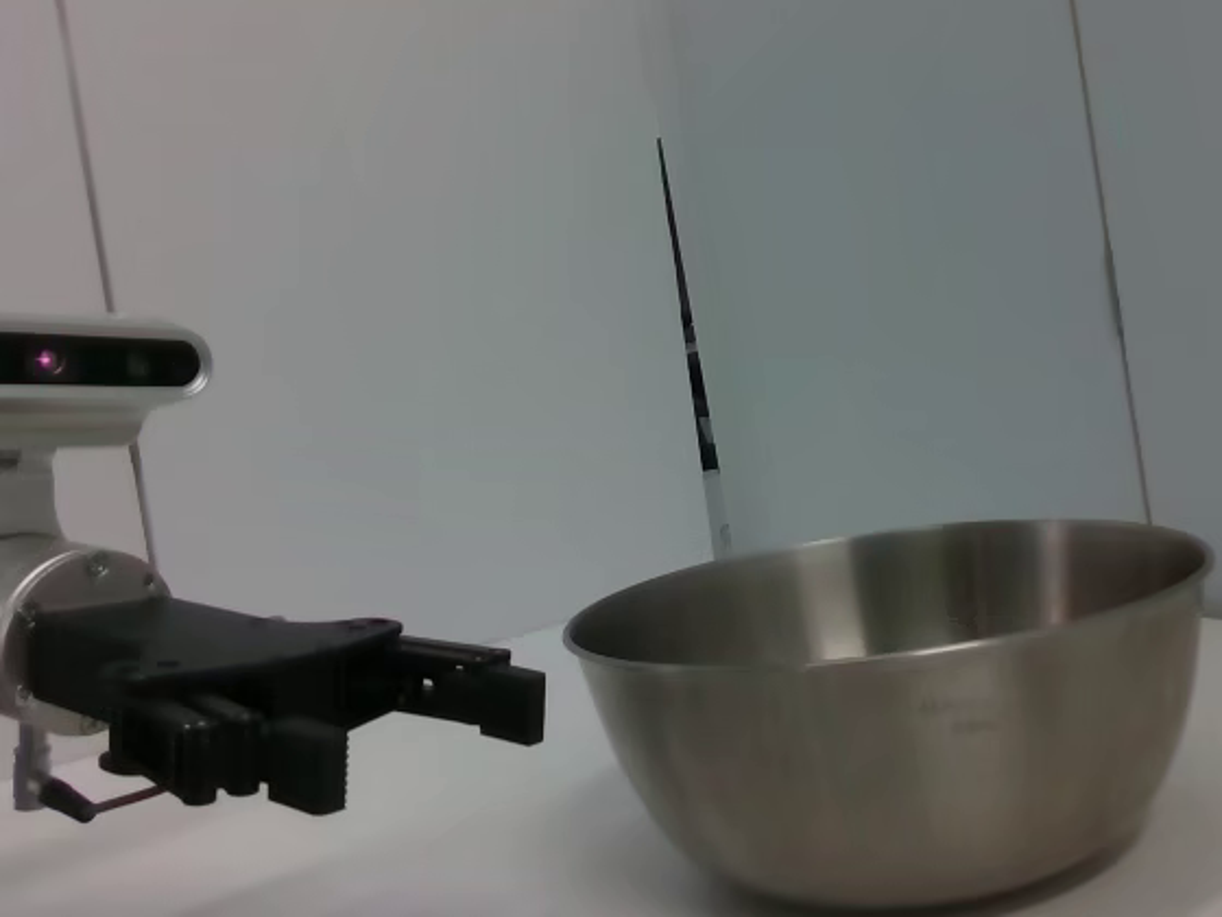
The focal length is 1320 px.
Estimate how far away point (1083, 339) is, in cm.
76.2
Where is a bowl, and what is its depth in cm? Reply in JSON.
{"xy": [932, 715], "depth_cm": 36.7}
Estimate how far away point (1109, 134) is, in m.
0.724
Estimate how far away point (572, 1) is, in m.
0.997
